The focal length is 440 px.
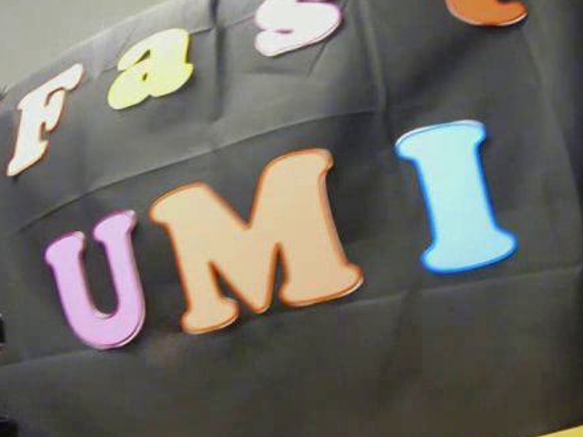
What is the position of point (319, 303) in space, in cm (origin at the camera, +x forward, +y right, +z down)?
(75.7, 4.9, 16.8)

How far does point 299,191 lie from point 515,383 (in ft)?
1.798

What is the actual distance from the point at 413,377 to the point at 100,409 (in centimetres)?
71.1

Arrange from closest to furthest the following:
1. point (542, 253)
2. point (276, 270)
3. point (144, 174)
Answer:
1. point (542, 253)
2. point (276, 270)
3. point (144, 174)

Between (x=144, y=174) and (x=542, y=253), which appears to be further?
(x=144, y=174)

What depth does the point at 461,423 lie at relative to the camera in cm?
63.7

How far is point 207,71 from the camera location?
940 mm

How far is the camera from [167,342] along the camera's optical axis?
82.9 cm

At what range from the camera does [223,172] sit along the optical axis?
2.819ft

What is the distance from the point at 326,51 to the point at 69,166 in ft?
2.088

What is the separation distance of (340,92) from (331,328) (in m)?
0.509

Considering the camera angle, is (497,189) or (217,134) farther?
(217,134)

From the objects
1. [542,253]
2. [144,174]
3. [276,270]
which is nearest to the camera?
[542,253]

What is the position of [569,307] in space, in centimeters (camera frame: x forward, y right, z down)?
(63.2, 47.5, 15.0)

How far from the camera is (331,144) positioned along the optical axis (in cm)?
81.2

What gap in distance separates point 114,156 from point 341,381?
744 millimetres

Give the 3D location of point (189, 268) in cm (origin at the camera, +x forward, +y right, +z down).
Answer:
(83.4, -19.8, 9.8)

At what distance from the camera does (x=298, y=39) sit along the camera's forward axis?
0.898 metres

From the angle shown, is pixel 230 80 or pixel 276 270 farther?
pixel 230 80

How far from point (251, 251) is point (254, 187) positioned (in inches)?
5.37

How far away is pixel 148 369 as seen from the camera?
833 mm

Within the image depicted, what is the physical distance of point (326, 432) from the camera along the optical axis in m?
0.705

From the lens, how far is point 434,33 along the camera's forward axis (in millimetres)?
817
